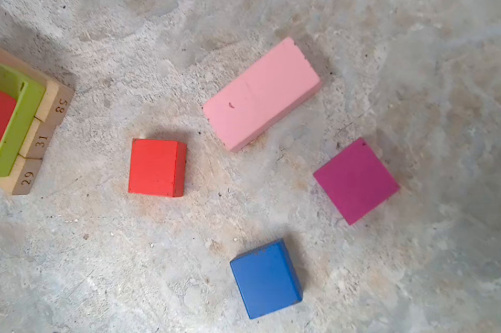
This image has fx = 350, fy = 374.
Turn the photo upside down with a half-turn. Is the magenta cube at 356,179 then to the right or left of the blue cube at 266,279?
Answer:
Left
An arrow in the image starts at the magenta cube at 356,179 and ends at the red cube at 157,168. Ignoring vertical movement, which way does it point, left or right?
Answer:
Left
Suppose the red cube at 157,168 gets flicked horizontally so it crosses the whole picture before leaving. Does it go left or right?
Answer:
Right
